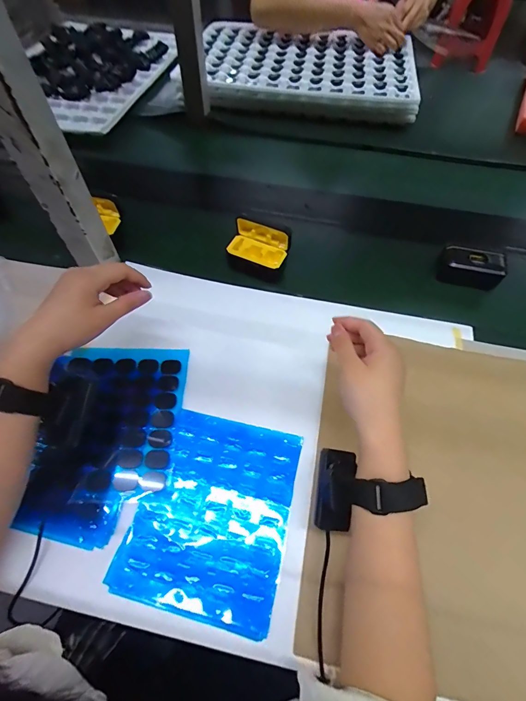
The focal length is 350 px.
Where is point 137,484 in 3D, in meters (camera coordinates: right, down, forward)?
(-0.132, 0.141, 0.363)

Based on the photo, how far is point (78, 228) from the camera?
0.41 meters

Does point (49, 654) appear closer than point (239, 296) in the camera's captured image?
Yes

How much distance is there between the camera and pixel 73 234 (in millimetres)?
421

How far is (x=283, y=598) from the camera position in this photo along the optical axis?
0.32m

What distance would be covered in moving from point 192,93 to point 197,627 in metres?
0.84

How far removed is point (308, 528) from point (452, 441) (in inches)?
7.83

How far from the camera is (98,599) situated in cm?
31.7

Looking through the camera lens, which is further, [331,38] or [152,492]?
[331,38]

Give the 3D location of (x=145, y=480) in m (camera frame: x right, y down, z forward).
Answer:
(-0.124, 0.137, 0.365)

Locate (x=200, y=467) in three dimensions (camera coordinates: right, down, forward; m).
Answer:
(-0.068, 0.127, 0.376)

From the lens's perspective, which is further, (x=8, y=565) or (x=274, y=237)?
(x=274, y=237)

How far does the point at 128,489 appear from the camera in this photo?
1.184 feet

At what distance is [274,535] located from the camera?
34.5 centimetres

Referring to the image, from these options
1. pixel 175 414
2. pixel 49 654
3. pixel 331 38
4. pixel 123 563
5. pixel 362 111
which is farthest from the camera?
pixel 331 38

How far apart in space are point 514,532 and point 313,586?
21.9 cm

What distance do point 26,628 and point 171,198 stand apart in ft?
1.88

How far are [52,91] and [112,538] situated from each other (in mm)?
872

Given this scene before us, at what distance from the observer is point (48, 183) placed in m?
0.38

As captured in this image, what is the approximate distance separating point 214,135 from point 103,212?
363 mm

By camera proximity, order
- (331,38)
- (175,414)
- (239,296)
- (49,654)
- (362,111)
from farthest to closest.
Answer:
(331,38) → (362,111) → (239,296) → (175,414) → (49,654)

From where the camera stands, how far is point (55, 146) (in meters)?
0.34

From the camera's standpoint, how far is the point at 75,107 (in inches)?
29.02
